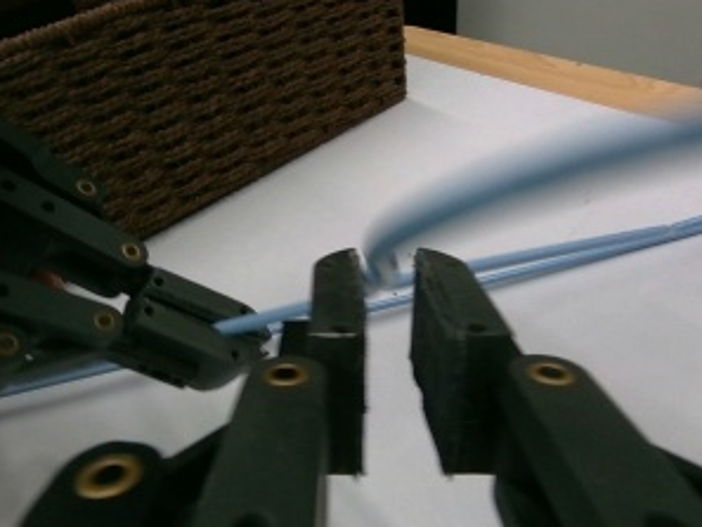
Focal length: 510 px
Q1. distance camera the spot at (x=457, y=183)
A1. roughly 30.2 centimetres

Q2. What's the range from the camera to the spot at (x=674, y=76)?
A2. roughly 122.3 centimetres

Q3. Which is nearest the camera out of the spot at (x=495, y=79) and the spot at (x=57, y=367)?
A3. the spot at (x=57, y=367)

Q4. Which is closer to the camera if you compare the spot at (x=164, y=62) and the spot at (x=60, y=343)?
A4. the spot at (x=60, y=343)

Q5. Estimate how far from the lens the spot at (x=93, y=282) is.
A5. roughly 14.2 centimetres

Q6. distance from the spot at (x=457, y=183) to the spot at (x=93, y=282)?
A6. roughly 21.5 centimetres

